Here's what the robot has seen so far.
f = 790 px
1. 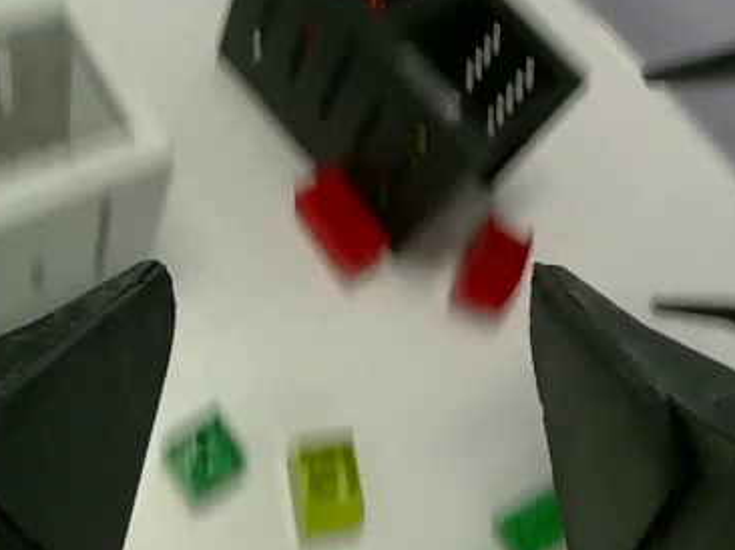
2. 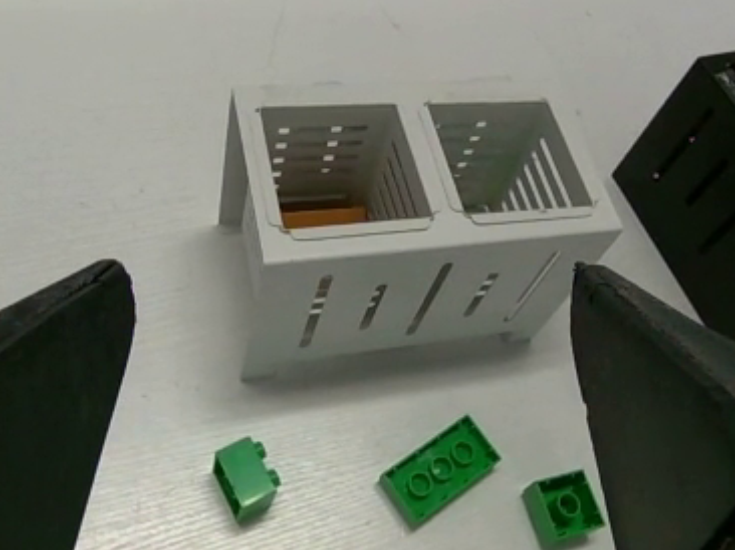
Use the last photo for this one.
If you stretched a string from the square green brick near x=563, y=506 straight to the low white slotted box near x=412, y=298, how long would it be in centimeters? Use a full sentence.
The distance of the square green brick near x=563, y=506 from the low white slotted box near x=412, y=298 is about 15.0 cm.

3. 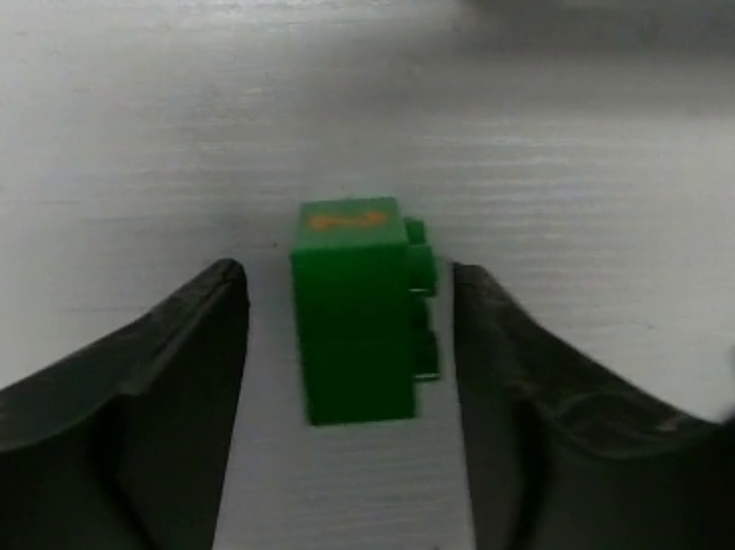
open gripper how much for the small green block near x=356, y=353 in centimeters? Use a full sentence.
From the image, the width of the small green block near x=356, y=353 is estimated at 2.2 cm.

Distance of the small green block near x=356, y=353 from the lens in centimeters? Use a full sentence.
Looking through the camera, the small green block near x=356, y=353 is about 13.5 cm away.

